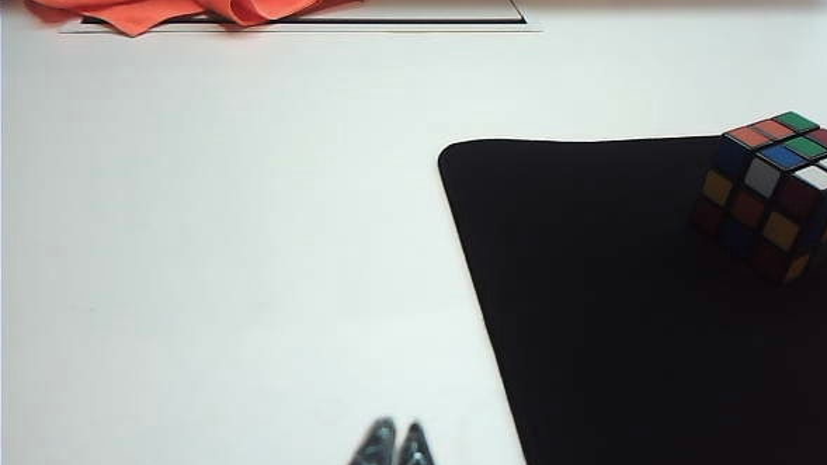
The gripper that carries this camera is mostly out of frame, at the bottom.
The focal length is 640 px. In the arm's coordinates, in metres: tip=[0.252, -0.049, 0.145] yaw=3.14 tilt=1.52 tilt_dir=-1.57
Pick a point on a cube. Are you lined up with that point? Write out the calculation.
Cube: at (788, 181)
Going straight down, the gripper lands: below the image
Offset right in the image ≈ 0.160 m
Offset up in the image ≈ 0.192 m
Image right, in the arm's axes = (cos(yaw), sin(yaw)) = (cos(3.14), sin(3.14)) = (-1.000, 0.002)
Image up, in the arm's axes = (-sin(yaw), cos(yaw)) = (-0.002, -1.000)
Move = offset right × image right + offset up × image up = 0.160 × (-1.000, 0.002) + 0.192 × (-0.002, -1.000) = (-0.160, -0.192) m
New position = tip + move = (0.252, -0.049) + (-0.160, -0.192) = (0.092, -0.241) m
Distance to move = √((-0.160)² + (-0.192)²) = 0.250 m
Lined up (within 0.02 m)? 0.250 ≥ 0.02, so no
